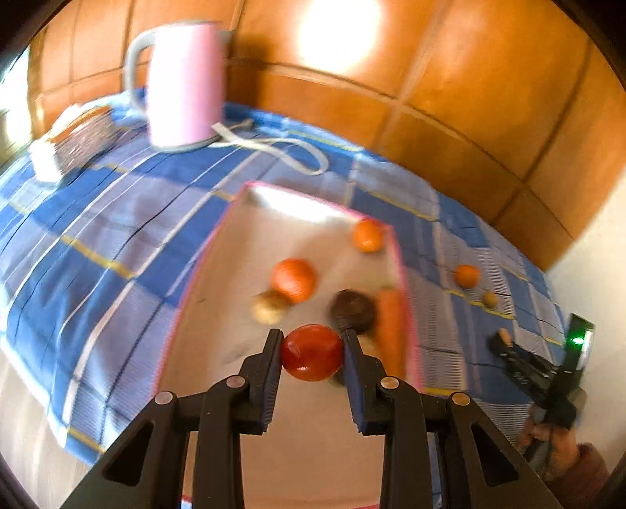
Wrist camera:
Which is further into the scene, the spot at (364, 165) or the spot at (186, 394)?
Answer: The spot at (364, 165)
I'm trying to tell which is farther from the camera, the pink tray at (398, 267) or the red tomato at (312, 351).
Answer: The pink tray
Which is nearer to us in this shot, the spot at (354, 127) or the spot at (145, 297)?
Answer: The spot at (145, 297)
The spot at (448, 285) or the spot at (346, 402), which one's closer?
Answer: The spot at (346, 402)
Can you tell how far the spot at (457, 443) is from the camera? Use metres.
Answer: Roughly 0.05 m
